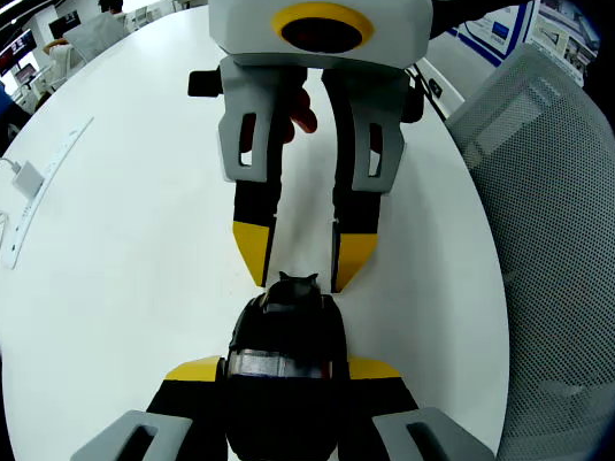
Of the two, the spot at <235, 171> and the tape measure seen at <285, 398>, the farther is the spot at <235, 171>.
Of the two, the spot at <120, 173> and the spot at <341, 253>, the farther is the spot at <120, 173>.
Of the two, the spot at <387, 237> and the spot at <466, 140>, the farther is the spot at <466, 140>.
The estimated distance from the tape measure seen at <285, 398> to the spot at <120, 173> is 27.8 cm.
Looking through the camera, the spot at <141, 316> is about 14.4 cm away.
From where the picture was taken, the spot at <369, 273> is about 17.4 cm away.
